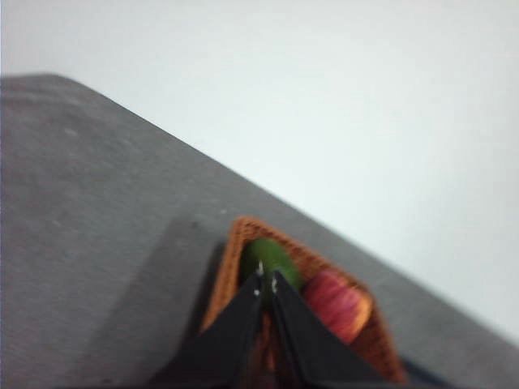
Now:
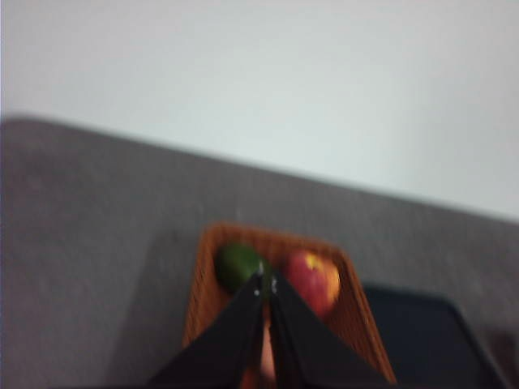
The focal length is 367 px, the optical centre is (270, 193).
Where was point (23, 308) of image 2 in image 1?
[28, 227]
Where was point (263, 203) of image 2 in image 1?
[280, 231]
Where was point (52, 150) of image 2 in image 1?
[92, 113]
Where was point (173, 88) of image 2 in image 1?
[226, 99]
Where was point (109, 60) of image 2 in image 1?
[178, 54]
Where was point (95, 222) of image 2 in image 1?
[120, 183]
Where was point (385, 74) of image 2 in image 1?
[426, 149]
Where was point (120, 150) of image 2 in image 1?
[155, 138]
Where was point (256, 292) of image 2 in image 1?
on the gripper
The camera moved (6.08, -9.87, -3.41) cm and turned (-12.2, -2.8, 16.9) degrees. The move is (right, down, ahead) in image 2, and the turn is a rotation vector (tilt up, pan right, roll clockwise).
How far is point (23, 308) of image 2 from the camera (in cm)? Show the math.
Same point in image 1: (28, 227)
Lens distortion: small
With the camera's turn undone = (28, 227) rotated by (12.2, 2.8, -16.9) degrees = (64, 213)
Shift in y = 213 - 308 = -95 px
Pixels from centre = 213 - 193 = 20 px
Depth = (focal length * move down - pixels from centre * move ahead) / shift = (367 * (-9.87) - 20 * (-3.41)) / (-95) = (-3622.29 - (-68.2)) / (-95) = -3554.09 / (-95) = 37.4 cm
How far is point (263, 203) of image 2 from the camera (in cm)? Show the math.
Same point in image 1: (280, 231)
Lens distortion: small
With the camera's turn undone = (280, 231) rotated by (12.2, 2.8, -16.9) degrees = (297, 146)
Shift in y = 146 - 203 = -57 px
Pixels from centre = 146 - 193 = -47 px
Depth = (focal length * move down - pixels from centre * move ahead) / shift = (367 * (-9.87) - (-47) * (-3.41)) / (-57) = (-3622.29 - 160.27) / (-57) = -3782.56 / (-57) = 66.4 cm
